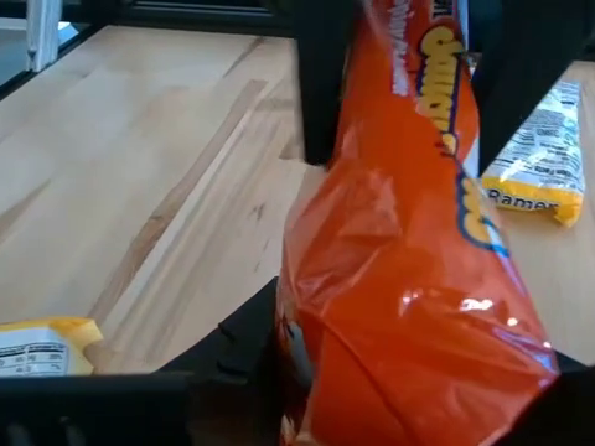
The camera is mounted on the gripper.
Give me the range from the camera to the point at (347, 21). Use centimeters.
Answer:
7.9 cm
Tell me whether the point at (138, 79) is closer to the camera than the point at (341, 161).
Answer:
No
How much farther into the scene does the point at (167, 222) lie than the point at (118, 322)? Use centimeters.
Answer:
4.4 cm
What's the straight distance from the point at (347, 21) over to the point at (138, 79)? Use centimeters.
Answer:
34.5 cm
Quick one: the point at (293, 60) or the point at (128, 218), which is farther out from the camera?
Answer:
The point at (293, 60)
